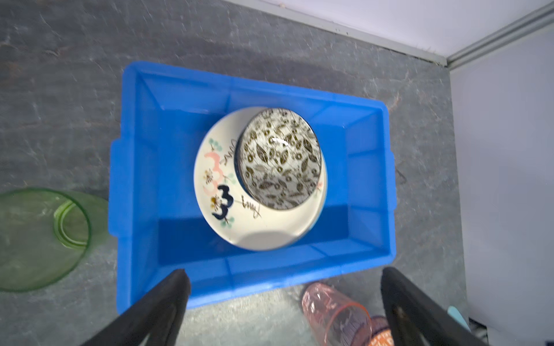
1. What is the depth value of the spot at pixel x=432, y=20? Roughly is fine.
0.45 meters.
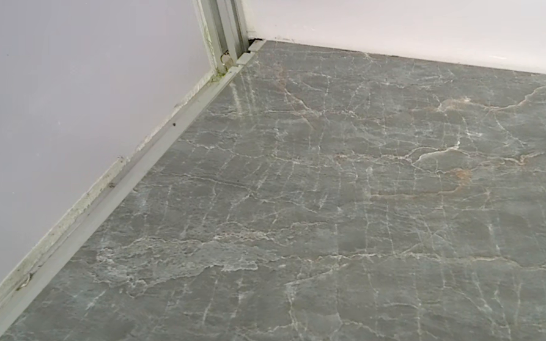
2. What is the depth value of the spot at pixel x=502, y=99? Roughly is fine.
0.33 meters.
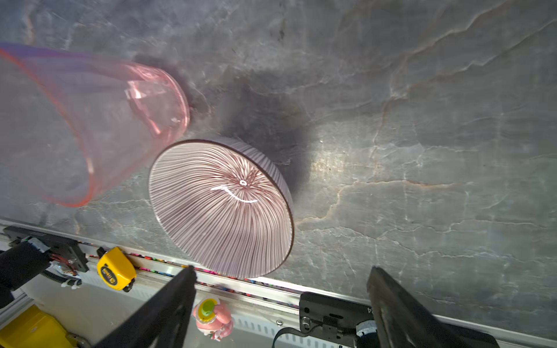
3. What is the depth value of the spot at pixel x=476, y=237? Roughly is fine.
0.16 meters.
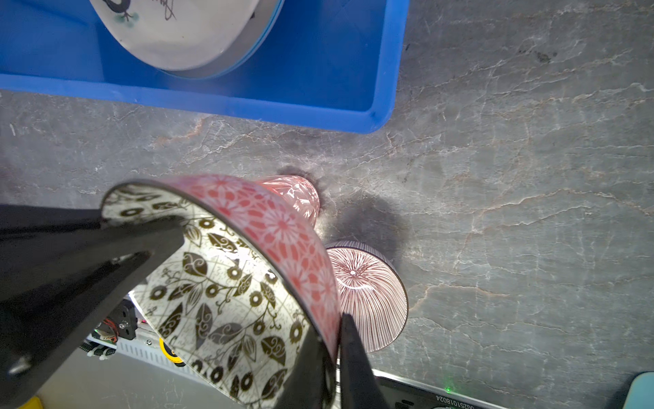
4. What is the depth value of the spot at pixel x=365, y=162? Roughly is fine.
0.24 meters.
